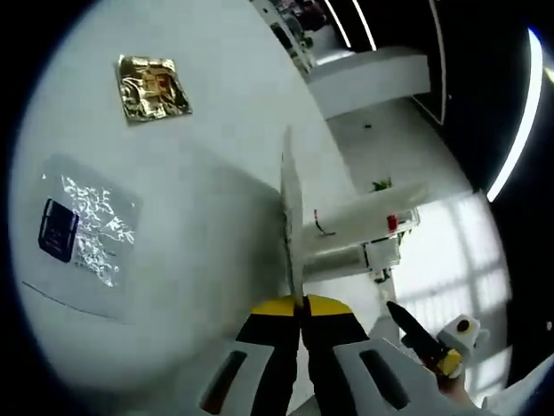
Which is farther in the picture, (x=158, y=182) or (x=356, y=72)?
(x=356, y=72)

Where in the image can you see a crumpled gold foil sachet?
(152, 86)

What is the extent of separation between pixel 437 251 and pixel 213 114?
2509mm

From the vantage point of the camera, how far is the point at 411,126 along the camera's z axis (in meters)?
2.352

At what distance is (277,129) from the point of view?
0.290 meters

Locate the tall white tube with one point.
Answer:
[363,223]

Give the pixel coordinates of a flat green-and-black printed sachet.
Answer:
(291, 223)

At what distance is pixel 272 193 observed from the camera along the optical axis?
8.56 inches

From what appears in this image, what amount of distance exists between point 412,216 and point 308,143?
1.046 ft

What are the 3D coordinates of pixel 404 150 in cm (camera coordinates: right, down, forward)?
(190.5, -91.2, 229.2)

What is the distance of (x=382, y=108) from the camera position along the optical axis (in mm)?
2742

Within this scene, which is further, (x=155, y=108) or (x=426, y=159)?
(x=426, y=159)

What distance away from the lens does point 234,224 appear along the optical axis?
14.8cm

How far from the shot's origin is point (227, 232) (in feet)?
0.455

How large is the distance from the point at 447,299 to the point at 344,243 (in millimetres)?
2327

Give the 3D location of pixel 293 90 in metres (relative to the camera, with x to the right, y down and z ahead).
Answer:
(0.041, -0.373, 0.513)

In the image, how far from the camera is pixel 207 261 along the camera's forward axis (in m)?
0.114

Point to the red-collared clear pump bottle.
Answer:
[394, 225]

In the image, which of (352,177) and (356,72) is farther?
(352,177)

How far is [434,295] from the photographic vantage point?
4.643 feet

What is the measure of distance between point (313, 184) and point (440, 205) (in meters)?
2.447
